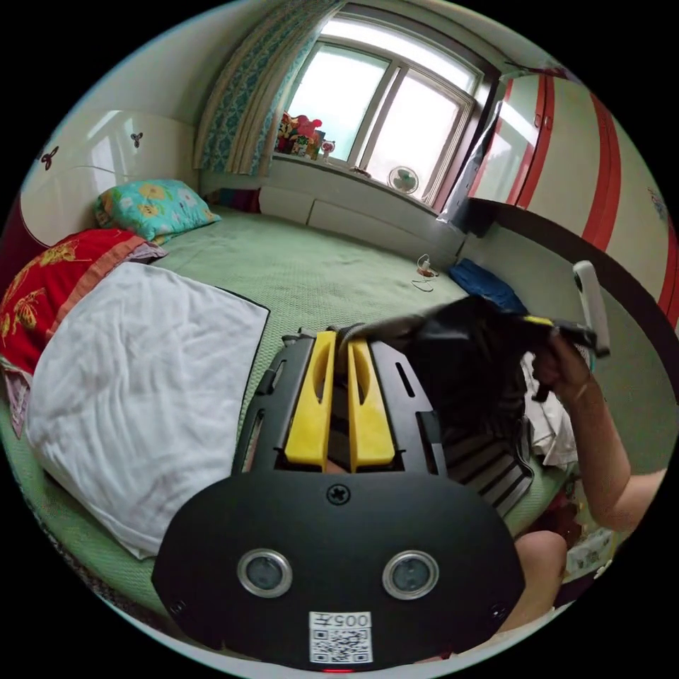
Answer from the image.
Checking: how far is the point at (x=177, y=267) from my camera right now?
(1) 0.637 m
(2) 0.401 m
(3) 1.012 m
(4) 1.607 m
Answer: (2) 0.401 m
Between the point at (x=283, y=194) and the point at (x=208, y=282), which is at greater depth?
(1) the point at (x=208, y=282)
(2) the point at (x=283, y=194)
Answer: (2) the point at (x=283, y=194)
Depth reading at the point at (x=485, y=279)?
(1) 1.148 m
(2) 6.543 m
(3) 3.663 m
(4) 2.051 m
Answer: (1) 1.148 m
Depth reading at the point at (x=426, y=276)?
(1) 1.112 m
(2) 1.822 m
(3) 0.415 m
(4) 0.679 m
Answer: (1) 1.112 m
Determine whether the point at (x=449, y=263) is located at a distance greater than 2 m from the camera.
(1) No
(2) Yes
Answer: (1) No
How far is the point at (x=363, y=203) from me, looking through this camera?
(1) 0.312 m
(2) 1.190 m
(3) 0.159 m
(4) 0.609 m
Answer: (2) 1.190 m
